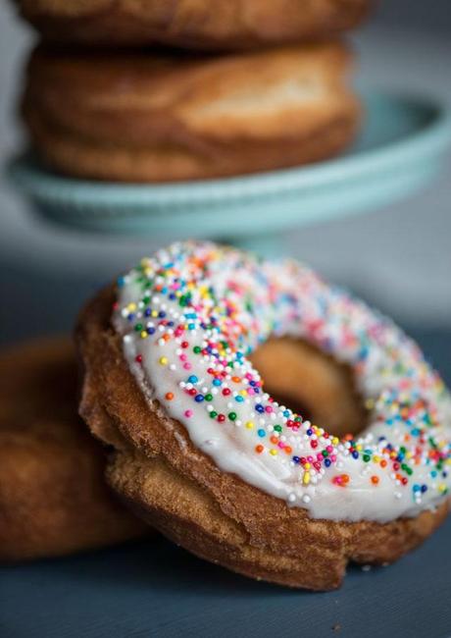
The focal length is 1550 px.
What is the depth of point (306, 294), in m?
0.37
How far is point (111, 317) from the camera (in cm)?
34.2
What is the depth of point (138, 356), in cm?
32.8
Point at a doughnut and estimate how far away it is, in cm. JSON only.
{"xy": [187, 113], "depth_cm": 40.3}
